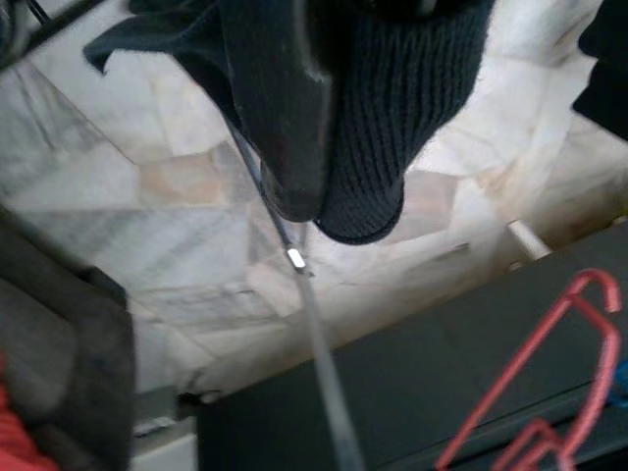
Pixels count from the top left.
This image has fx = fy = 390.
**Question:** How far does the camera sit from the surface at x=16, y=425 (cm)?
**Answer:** Somewhere near 49.7 cm.

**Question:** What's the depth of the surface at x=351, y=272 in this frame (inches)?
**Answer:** Somewhere near 45.3 in.

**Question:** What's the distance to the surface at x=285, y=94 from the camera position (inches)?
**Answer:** Depth: 2.9 in.

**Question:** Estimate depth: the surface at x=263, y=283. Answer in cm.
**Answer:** I'd estimate 108.3 cm.

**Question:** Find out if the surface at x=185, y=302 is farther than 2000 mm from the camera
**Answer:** Nope

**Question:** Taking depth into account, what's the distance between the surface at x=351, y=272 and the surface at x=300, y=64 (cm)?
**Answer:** Around 109.7 cm, point to point.

